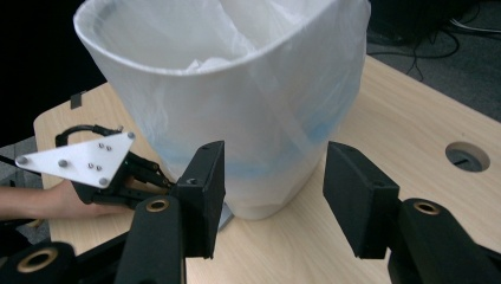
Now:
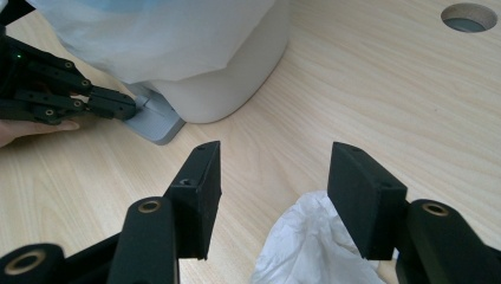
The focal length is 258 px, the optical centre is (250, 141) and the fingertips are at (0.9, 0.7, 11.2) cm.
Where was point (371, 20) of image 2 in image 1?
[389, 144]
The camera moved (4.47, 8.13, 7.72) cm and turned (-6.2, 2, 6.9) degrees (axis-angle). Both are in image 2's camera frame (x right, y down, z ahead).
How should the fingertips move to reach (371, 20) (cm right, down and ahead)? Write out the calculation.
Match in image 1: (389, 144)
Lens distortion: small
Without the rotation = (389, 144) rotated by (6.2, -2, -6.9) degrees = (376, 100)
Disparity in y = 100 - 20 = 80 px
Pixels from centre = 100 - 141 = -41 px
Depth = (focal length * move down - pixels from centre * move ahead) / disparity = (258 * 8.13 - (-41) * 7.72) / 80 = (2097.54 - (-316.52)) / 80 = 2414.06 / 80 = 30.2 cm
Right of the camera ≈ 14.4 cm
Down from the camera ≈ -14.3 cm
Offset = (right, down, depth) - fingertips = (14.4, -14.3, 30.2) - (0.9, 0.7, 11.2) = (13.5, -15.0, 19.0) cm
Between the fingers? no
